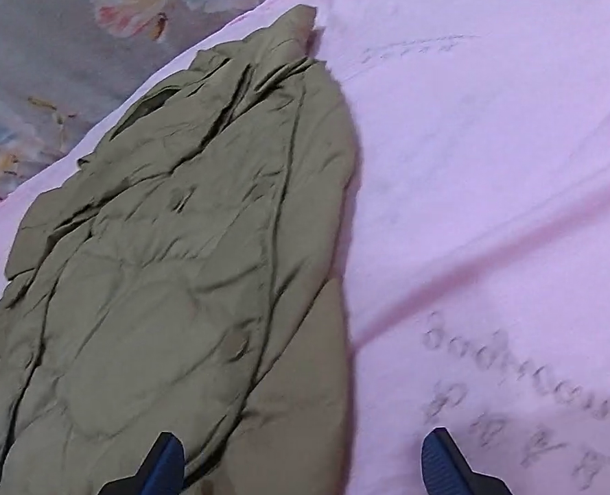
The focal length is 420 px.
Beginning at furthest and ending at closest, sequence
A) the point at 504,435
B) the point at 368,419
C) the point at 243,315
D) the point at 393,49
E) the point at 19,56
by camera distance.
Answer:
the point at 19,56
the point at 393,49
the point at 243,315
the point at 368,419
the point at 504,435

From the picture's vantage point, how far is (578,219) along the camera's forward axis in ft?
0.38

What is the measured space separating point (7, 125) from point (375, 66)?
824mm

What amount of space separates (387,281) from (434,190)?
0.146 ft

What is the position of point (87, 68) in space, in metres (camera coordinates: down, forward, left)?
(-0.365, 0.692, 0.407)

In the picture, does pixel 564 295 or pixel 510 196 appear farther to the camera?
pixel 510 196

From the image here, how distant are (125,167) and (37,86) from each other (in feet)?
1.92

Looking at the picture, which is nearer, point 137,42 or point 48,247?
point 48,247

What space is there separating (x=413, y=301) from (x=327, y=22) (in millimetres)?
394

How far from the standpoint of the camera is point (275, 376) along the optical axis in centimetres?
14.1

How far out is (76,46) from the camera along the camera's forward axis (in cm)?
65.0

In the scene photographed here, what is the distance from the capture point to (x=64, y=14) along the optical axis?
59.2 centimetres

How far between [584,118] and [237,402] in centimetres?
17.6

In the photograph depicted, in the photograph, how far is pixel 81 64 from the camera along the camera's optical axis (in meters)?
0.68

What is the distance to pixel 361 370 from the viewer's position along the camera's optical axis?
0.13m

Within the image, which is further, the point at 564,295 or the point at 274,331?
the point at 274,331

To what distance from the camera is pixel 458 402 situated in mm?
104

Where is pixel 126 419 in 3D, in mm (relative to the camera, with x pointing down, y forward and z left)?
(74, 166, 81)

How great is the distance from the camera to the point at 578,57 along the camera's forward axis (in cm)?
17.2

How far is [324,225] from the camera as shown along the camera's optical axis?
0.574ft

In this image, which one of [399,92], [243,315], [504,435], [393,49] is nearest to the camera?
[504,435]

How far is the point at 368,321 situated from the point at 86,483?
5.86 inches

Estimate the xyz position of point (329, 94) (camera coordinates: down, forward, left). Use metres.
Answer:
(-0.098, 0.257, -0.015)
